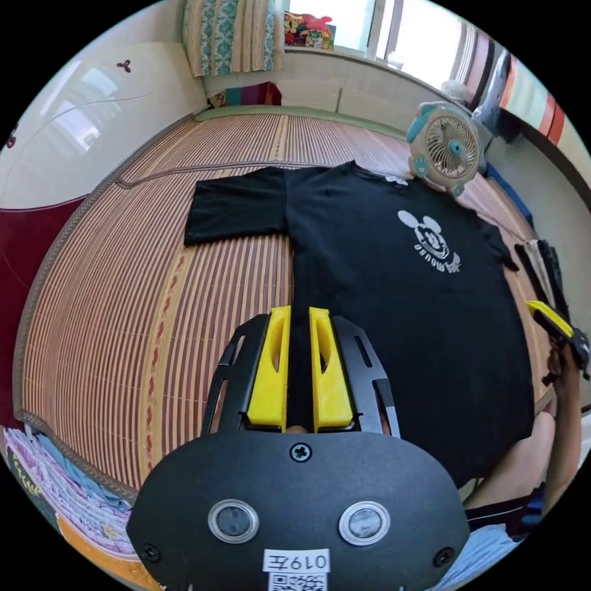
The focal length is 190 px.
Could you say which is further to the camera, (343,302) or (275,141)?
(275,141)

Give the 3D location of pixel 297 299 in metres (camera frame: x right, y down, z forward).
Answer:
(0.003, 0.005, 0.282)

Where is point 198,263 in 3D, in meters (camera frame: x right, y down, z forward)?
(-0.183, -0.063, 0.324)

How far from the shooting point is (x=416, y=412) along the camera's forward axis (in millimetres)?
217

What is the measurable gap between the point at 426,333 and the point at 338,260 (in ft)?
0.67

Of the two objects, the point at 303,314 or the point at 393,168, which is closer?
the point at 303,314

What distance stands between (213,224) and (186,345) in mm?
257

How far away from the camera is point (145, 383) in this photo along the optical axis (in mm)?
213

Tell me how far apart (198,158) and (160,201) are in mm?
273

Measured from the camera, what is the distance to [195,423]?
0.20 m

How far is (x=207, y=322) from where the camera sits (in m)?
0.27

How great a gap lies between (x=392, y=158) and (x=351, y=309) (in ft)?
2.68

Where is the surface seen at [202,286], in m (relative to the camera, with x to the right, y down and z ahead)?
(-0.160, -0.018, 0.299)

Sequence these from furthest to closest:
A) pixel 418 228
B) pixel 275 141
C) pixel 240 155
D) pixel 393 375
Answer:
pixel 275 141 → pixel 240 155 → pixel 418 228 → pixel 393 375

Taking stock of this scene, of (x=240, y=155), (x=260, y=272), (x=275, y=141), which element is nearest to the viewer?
(x=260, y=272)

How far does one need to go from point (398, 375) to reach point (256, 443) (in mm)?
270

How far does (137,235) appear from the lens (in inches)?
13.81

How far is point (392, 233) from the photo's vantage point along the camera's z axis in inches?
14.79

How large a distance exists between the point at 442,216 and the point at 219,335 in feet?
2.24

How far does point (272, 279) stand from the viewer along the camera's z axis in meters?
0.31

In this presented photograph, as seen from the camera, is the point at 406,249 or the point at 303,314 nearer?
the point at 303,314

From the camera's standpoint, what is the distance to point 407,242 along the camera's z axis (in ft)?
1.21

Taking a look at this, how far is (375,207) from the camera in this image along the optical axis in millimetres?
416
